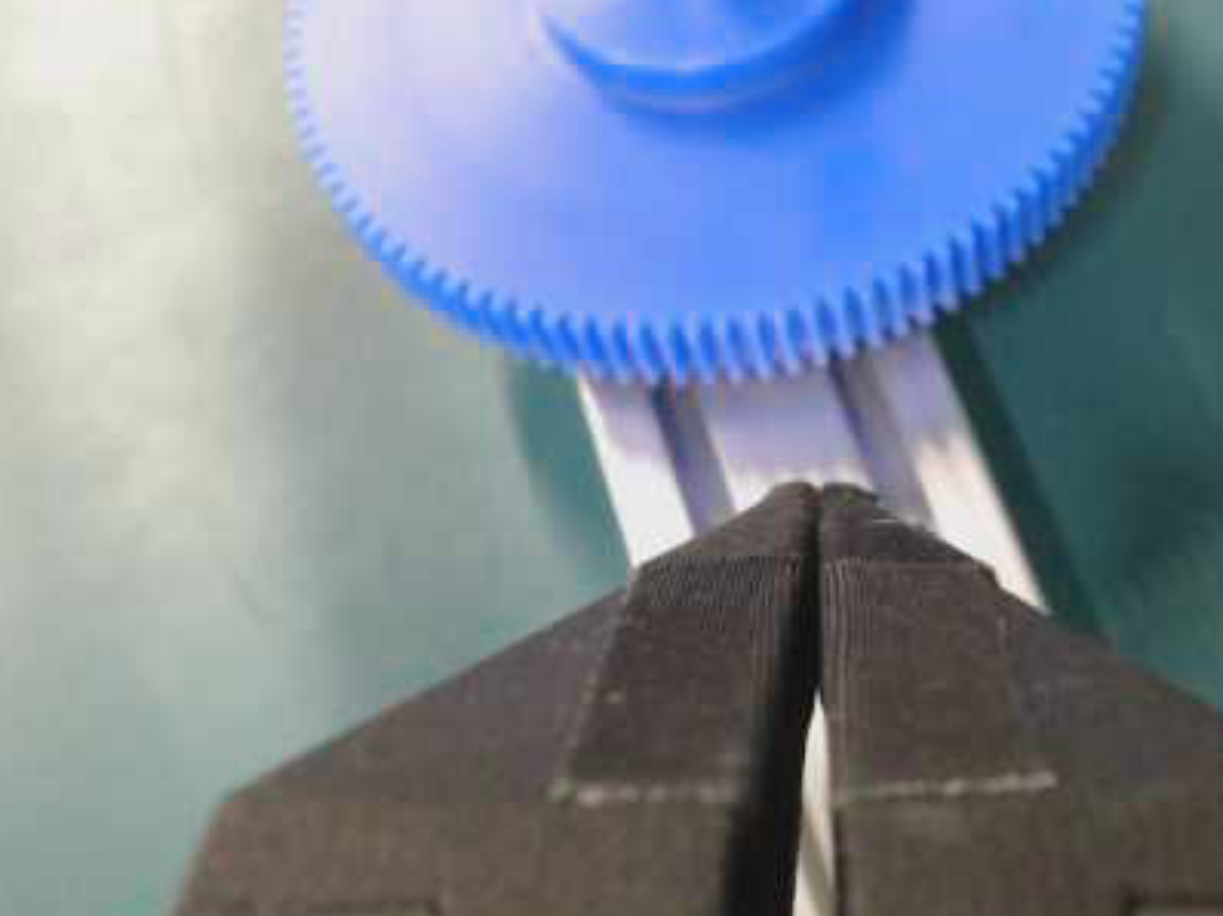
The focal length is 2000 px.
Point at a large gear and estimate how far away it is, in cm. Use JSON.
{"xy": [643, 158], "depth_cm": 32.2}
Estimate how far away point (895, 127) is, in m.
0.319
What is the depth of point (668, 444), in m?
0.334
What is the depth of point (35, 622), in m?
0.358
